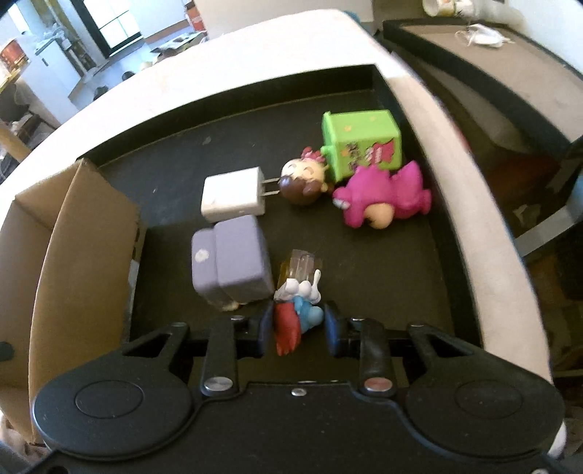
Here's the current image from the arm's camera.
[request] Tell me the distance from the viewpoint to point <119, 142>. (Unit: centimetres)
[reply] 25.9 centimeters
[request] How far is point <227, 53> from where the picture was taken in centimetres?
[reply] 33.1 centimeters
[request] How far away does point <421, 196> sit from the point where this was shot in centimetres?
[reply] 15.6 centimeters
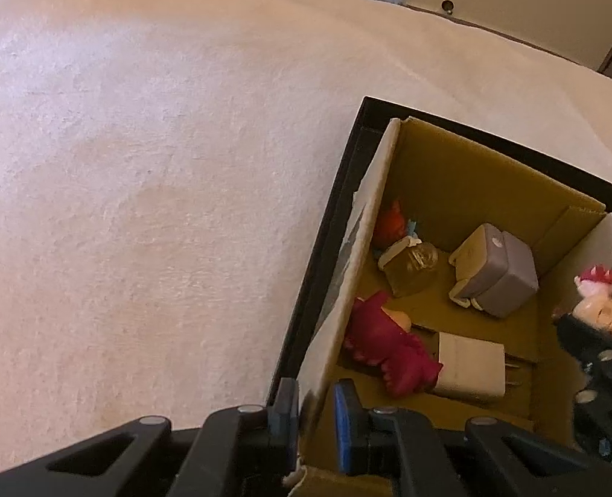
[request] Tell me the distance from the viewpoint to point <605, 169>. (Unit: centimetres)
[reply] 38.7 centimeters
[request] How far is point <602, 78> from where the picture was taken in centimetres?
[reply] 49.7 centimeters
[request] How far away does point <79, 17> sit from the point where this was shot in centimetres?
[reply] 44.2 centimeters
